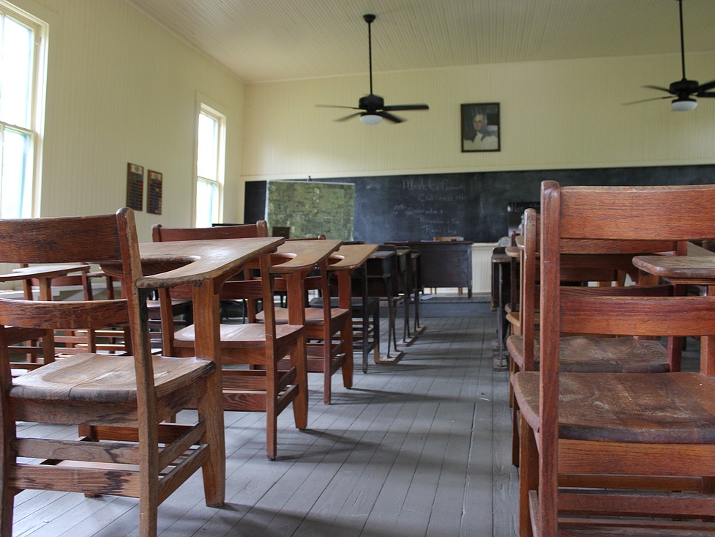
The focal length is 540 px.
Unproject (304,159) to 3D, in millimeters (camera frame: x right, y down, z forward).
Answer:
(-948, -1934, 9507)

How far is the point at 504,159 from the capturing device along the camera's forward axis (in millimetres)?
8764

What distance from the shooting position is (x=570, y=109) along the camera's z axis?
28.2ft

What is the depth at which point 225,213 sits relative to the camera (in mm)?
9207

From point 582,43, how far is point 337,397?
291 inches

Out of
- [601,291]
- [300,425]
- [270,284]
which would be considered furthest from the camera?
[300,425]

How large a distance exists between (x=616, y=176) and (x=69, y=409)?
8.74 metres

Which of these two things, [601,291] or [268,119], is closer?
[601,291]

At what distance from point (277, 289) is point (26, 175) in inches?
154

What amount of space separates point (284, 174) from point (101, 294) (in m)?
4.15

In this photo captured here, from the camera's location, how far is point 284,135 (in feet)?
31.5

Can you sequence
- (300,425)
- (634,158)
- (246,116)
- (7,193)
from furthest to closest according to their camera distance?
(246,116), (634,158), (7,193), (300,425)

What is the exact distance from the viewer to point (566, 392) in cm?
108

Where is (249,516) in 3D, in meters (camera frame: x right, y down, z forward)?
(-0.30, 0.68, 1.47)

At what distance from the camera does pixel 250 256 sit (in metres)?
1.30

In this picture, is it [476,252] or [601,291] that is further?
[476,252]

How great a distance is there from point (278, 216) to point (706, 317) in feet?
26.9

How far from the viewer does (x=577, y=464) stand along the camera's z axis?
35.8 inches

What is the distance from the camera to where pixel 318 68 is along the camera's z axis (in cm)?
913

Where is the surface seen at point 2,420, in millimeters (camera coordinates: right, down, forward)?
(-788, 338, 1184)

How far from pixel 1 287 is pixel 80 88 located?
2.33 metres

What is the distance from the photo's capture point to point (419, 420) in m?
2.39

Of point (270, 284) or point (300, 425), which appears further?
point (300, 425)
